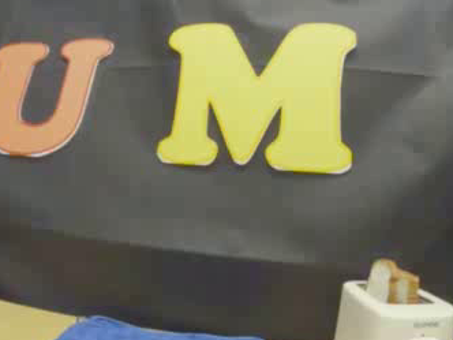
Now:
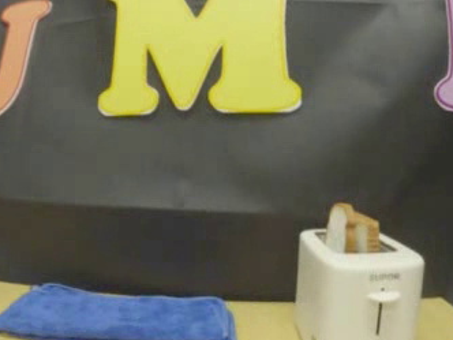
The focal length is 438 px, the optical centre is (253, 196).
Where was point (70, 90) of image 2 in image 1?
[129, 134]
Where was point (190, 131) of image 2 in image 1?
[245, 184]
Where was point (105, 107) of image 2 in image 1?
[164, 154]
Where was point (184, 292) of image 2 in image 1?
[228, 332]
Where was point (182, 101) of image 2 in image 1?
[239, 156]
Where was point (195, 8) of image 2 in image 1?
[257, 68]
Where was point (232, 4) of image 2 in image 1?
[292, 68]
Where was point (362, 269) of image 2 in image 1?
[406, 317]
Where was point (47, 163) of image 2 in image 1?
[102, 201]
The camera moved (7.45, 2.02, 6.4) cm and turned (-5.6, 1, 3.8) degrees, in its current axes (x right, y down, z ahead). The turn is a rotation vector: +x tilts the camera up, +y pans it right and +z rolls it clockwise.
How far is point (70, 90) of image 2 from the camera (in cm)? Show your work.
Match in image 1: (129, 134)
Lens distortion: too large to triangulate
Depth by eye ≈ 75.1 cm
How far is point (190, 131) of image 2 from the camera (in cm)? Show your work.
Match in image 1: (245, 184)
Lens distortion: too large to triangulate
Depth by eye ≈ 71.7 cm
